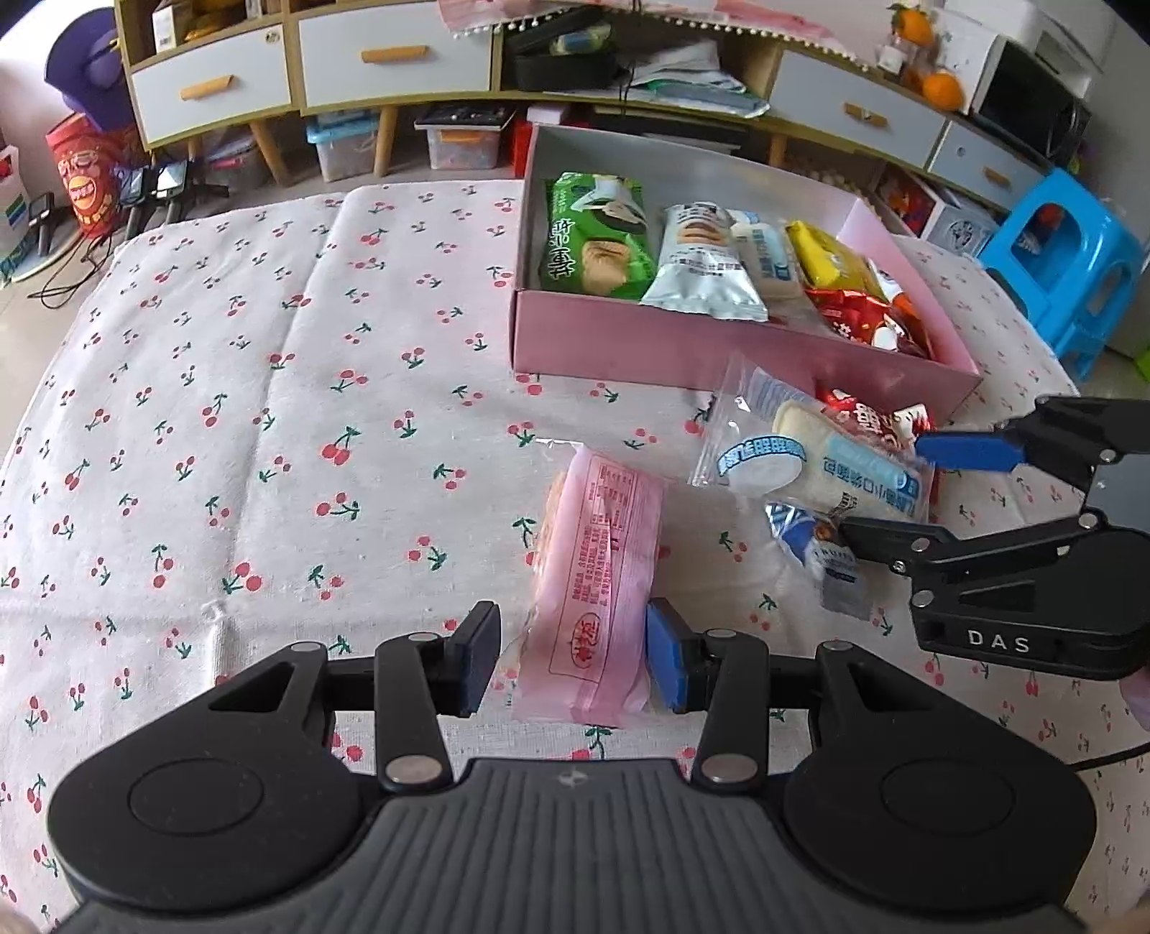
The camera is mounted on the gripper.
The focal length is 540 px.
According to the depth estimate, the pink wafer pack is 5.8in from the camera.
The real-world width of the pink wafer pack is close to 1.2in.
